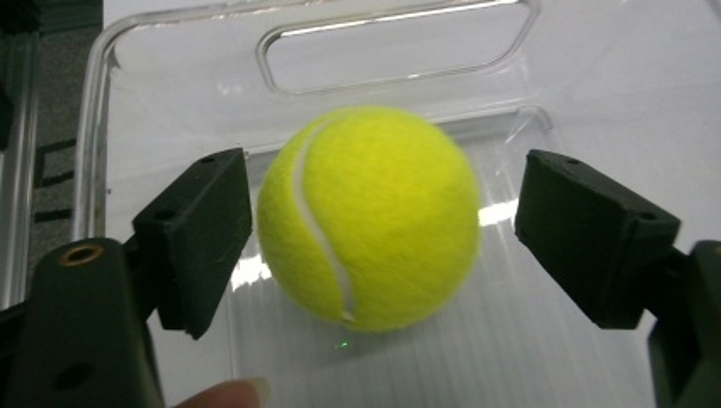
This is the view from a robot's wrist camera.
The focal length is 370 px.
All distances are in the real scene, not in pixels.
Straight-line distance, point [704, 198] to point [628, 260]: 5.0 in.
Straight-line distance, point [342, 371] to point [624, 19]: 8.7 in.
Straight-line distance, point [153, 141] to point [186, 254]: 4.6 in.
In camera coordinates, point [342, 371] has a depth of 5.3 in.
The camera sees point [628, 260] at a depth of 2.8 in.
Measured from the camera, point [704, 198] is 6.2 in away.
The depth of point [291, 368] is 5.3 in.
